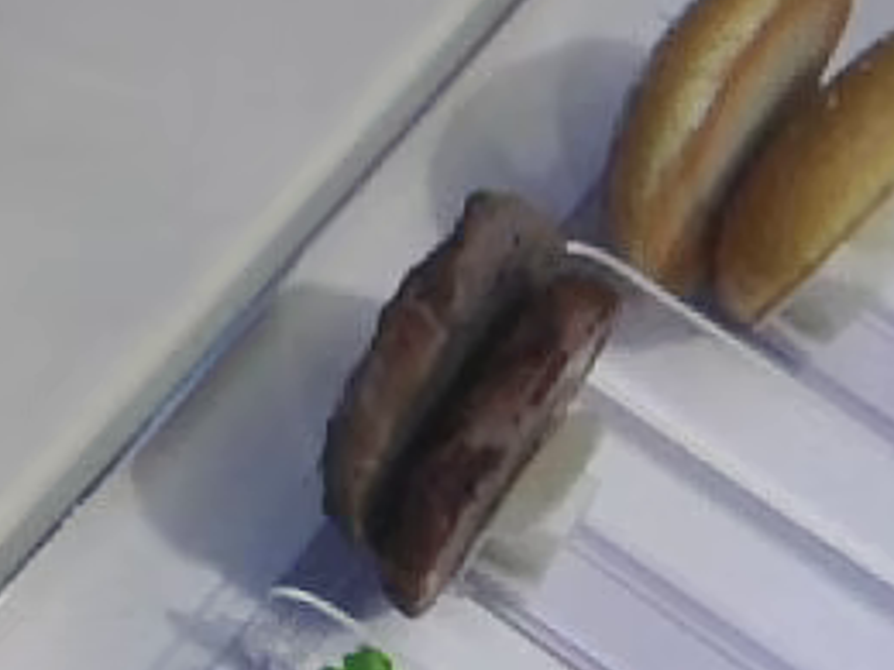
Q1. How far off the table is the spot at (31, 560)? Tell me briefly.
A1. It's 0.000 m up.

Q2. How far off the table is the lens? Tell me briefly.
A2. The camera is at 0.408 m.

